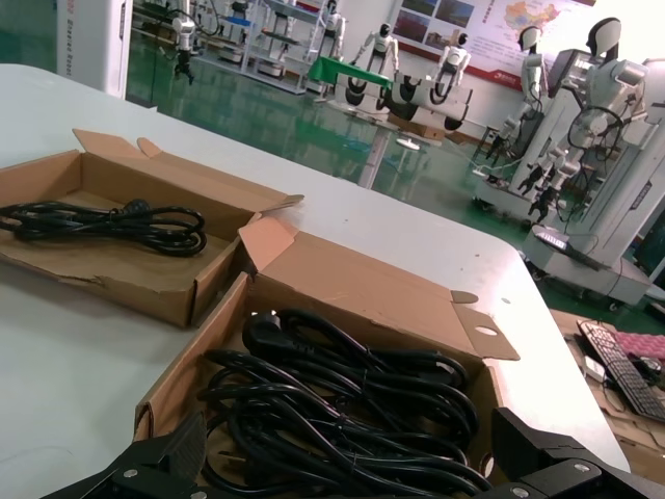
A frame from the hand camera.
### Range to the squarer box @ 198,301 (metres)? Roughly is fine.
Approximately 0.36 metres

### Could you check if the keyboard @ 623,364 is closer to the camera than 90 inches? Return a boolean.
True

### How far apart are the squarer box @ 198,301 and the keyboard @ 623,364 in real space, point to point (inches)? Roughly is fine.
Approximately 53 inches

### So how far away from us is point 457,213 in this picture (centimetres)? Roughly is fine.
Approximately 293 centimetres

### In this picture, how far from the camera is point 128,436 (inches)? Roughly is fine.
Approximately 10 inches

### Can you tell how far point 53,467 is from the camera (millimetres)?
Approximately 237 millimetres

